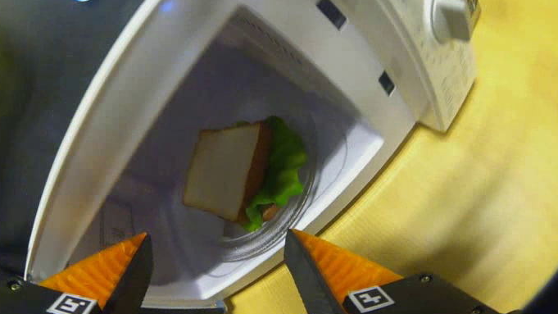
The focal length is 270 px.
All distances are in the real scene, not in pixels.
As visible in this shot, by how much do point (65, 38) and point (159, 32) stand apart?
1.198 ft

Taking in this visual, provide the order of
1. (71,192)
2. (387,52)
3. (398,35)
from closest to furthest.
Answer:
(71,192) < (398,35) < (387,52)

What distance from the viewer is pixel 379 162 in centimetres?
23.1

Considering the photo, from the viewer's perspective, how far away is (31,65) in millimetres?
248

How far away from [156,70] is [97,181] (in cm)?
6.8

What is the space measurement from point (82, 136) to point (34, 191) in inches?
19.07

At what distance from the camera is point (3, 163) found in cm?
28.5

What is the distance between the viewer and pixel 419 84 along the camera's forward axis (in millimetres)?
158

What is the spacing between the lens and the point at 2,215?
31.5cm

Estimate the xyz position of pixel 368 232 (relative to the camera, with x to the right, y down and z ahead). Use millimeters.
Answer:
(93, 85, 242)

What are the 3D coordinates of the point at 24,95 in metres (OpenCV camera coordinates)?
(-0.410, -0.104, 0.262)

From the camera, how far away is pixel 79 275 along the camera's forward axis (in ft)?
0.267

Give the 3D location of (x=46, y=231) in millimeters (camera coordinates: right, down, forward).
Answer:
(-128, 56, 101)

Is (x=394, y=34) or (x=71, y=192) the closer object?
(x=71, y=192)

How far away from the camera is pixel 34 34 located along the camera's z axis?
225 mm

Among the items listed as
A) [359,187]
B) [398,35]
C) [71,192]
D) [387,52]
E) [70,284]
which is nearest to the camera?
[70,284]

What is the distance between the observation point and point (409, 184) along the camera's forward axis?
0.763 ft

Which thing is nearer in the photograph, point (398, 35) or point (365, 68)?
point (398, 35)

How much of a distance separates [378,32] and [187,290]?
31.8cm

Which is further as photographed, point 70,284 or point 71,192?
point 71,192

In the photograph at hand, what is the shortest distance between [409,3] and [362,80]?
0.067 metres

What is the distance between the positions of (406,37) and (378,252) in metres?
0.207

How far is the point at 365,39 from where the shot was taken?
13.5cm
